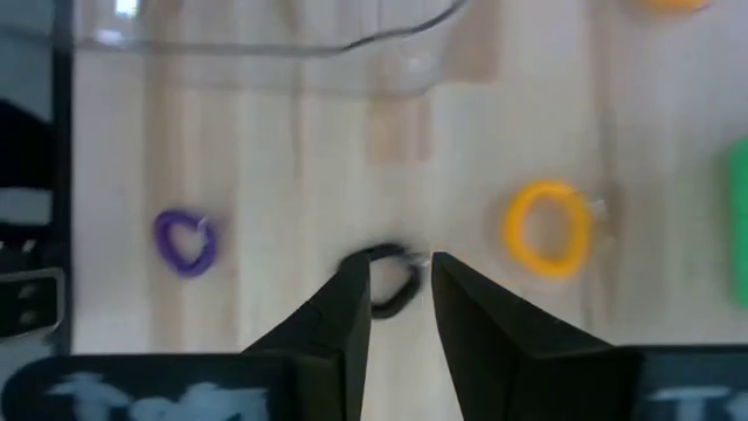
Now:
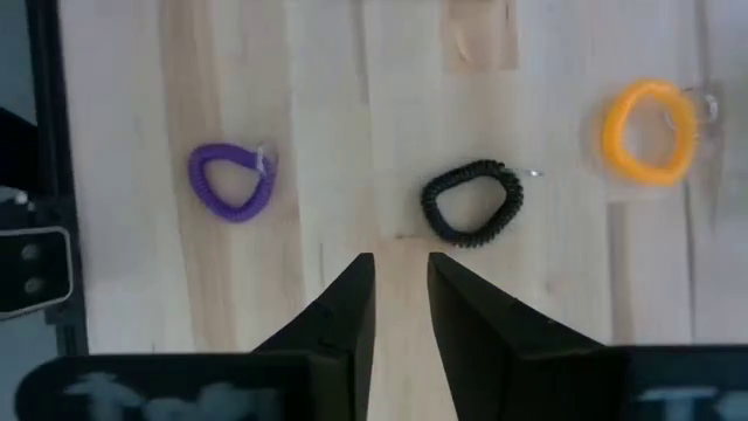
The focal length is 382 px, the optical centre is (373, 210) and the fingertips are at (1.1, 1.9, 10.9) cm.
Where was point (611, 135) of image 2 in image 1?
[509, 229]
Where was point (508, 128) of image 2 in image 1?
[418, 212]
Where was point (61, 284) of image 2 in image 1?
[50, 316]
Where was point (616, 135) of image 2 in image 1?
[513, 229]
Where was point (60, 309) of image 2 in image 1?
[47, 335]
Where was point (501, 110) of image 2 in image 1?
[414, 196]
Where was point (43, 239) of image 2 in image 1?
[40, 280]
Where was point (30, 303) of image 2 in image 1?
[24, 330]
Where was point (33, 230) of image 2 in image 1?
[33, 273]
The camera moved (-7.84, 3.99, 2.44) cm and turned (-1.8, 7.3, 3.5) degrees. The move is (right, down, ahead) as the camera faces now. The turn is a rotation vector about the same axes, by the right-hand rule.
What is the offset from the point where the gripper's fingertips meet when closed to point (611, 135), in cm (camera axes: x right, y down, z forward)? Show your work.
Match in image 1: (509, 229)
Lens distortion: small
Without the rotation = (509, 229) rotated by (1.8, -7.3, -3.5) degrees = (457, 210)
Parallax in x = 457 - 611 = -154 px
Pixels from centre = 457 - 373 = 84 px
Depth = (focal length × move right - pixels from centre × move ahead) / parallax = (382 × (-7.84) - 84 × 2.44) / (-154) = (-2994.88 - 204.96) / (-154) = -3199.84 / (-154) = 20.8 cm
Right of the camera ≈ 13.2 cm
Down from the camera ≈ -4.2 cm
From the fingertips = (right, down, depth) - fingertips = (13.2, -4.2, 20.8) - (1.1, 1.9, 10.9) = (12.1, -6.1, 9.9) cm
Is that point where the fingertips would close? no
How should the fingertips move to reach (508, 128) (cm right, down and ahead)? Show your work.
Match in image 1: (418, 212)
Lens distortion: small
Without the rotation = (418, 212) rotated by (1.8, -7.3, -3.5) degrees = (369, 199)
Parallax in x = 369 - 508 = -139 px
Pixels from centre = 369 - 373 = -4 px
Depth = (focal length × move right - pixels from centre × move ahead) / parallax = (382 × (-7.84) - (-4) × 2.44) / (-139) = (-2994.88 - (-9.76)) / (-139) = -2985.12 / (-139) = 21.5 cm
Right of the camera = (x - centre x) × depth / focal length = (508 - 373) × 21.5 / 382 = 7.6 cm
Down from the camera = (y - centre y) × depth / focal length = (128 - 210) × 21.5 / 382 = -4.6 cm
From the fingertips = (right, down, depth) - fingertips = (7.6, -4.6, 21.5) - (1.1, 1.9, 10.9) = (6.5, -6.5, 10.6) cm
Is that point where the fingertips would close? no
